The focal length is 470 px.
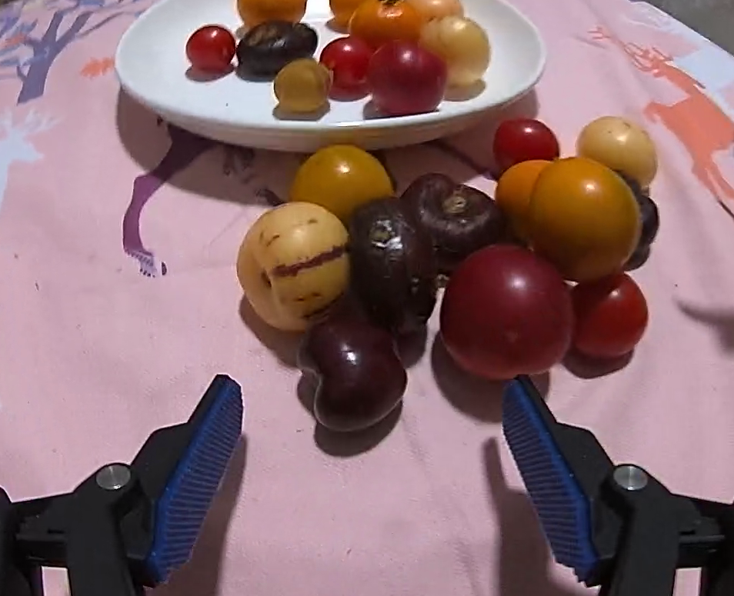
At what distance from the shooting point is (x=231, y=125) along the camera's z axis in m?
0.172

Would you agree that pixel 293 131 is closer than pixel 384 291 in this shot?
No

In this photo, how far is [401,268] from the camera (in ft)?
0.431

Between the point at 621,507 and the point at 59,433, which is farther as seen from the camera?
the point at 59,433

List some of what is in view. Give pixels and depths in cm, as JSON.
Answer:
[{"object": "dark plum", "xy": [353, 380], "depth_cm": 12.3}, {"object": "white plate", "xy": [502, 21], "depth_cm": 27.1}]

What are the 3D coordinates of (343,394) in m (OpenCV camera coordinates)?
(-0.006, 0.025, 0.122)

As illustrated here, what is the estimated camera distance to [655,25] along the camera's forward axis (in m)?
0.363

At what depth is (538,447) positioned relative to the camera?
9.1 centimetres

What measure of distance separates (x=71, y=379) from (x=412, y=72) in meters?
0.187

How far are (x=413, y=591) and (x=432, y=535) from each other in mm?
17

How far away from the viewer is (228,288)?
16.8cm

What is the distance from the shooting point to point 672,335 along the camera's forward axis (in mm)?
156

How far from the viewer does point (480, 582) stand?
0.108 m

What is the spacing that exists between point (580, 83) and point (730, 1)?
1402 mm

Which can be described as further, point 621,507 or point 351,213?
point 351,213

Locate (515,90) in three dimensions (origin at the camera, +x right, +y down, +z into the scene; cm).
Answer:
(6.9, -9.6, 19.7)

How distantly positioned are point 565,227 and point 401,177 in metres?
0.095

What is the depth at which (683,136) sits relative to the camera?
0.245 meters
